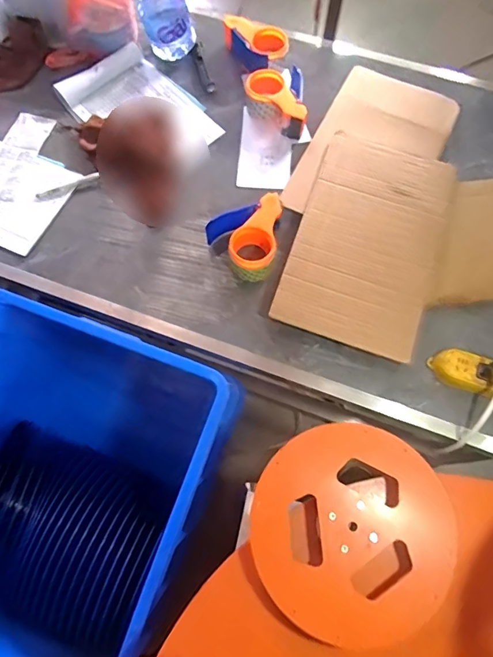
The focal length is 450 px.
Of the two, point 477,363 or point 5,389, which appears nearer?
point 477,363

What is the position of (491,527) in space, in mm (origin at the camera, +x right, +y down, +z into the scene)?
(336, 273, 619)

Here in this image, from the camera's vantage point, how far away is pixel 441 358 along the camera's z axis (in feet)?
2.494

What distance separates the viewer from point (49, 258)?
2.829 feet

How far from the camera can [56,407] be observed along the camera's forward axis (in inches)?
39.54

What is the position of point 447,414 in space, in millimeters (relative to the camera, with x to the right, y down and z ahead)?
(334, 143, 748)

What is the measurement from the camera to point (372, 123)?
0.898m

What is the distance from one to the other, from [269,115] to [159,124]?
232 millimetres

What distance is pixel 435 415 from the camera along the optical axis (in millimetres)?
751

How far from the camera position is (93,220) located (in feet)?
2.881

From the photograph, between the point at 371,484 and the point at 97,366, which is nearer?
the point at 371,484

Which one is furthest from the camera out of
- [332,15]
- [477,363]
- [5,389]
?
[332,15]

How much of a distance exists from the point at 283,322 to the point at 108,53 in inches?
28.59

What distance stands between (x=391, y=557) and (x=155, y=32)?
1.089 metres

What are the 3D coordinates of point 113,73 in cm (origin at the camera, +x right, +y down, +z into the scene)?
(-29.1, -55.8, 98.6)

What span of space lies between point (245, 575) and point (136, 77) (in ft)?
3.319

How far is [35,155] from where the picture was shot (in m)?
0.947

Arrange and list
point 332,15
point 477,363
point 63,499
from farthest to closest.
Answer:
point 332,15, point 63,499, point 477,363

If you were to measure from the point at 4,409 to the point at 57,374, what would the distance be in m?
0.121

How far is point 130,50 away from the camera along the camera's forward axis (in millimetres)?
991

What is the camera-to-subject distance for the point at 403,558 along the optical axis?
60.5 cm

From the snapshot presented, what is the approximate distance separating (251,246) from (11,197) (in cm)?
49.4

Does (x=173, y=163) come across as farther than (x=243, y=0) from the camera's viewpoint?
No
